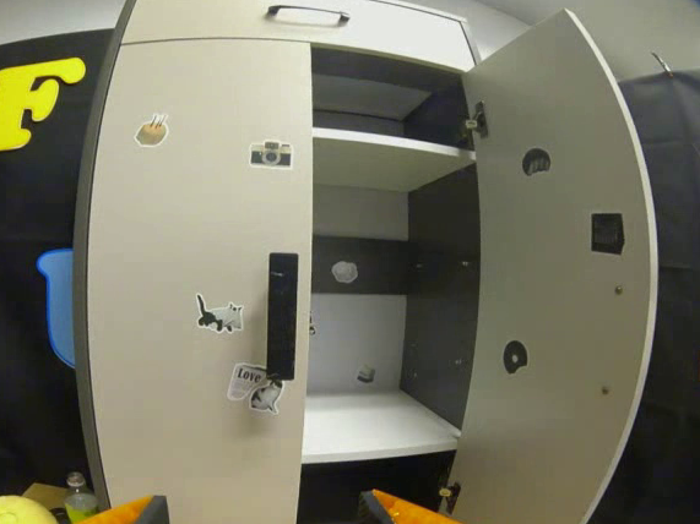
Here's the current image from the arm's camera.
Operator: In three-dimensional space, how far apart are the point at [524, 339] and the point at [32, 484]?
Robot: 1091 millimetres
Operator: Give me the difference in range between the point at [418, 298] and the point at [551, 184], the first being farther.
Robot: 354 millimetres
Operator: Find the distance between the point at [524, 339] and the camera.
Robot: 412 millimetres
